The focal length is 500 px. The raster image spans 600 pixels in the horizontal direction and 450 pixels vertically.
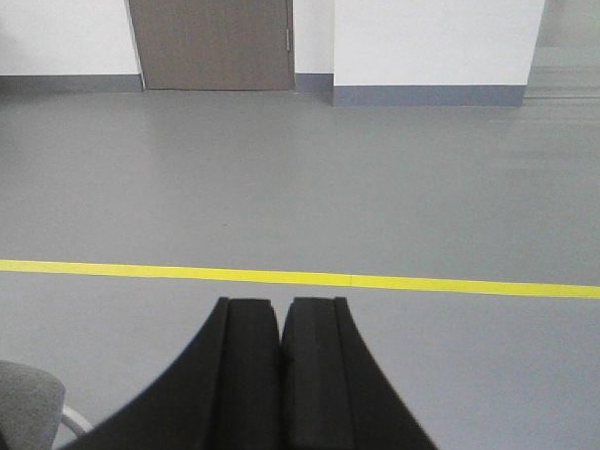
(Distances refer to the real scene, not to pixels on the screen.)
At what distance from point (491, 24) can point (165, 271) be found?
1.90 meters

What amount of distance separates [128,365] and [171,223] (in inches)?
25.01

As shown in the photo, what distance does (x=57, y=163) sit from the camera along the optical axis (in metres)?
2.23

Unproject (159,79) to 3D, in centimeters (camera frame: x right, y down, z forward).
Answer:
(-84.8, -88.2, 295.9)

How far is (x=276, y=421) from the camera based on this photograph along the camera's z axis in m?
0.09

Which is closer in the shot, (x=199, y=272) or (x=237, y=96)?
(x=199, y=272)

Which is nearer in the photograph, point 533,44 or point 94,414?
point 94,414

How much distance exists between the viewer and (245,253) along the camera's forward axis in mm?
1615

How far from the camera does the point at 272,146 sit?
2.28m

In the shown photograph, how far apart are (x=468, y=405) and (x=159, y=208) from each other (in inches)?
49.18

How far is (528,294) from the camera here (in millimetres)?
1414

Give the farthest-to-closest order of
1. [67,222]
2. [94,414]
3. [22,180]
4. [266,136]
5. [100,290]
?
[266,136] > [22,180] > [67,222] > [100,290] > [94,414]

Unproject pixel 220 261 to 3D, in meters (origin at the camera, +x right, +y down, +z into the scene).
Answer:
(-0.252, 0.116, 1.584)

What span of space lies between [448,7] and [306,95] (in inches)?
33.97

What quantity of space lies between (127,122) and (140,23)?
62.4cm

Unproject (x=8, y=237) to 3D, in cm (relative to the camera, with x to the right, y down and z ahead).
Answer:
(-103.0, 4.2, 174.5)

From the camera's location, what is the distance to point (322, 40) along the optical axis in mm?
2716

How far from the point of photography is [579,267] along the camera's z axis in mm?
1503

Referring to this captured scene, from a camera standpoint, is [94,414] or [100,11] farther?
[100,11]

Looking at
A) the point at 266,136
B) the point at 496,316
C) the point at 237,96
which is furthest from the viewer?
the point at 237,96

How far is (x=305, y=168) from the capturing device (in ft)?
6.84

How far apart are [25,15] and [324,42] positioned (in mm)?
1738

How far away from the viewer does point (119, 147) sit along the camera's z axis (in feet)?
7.67
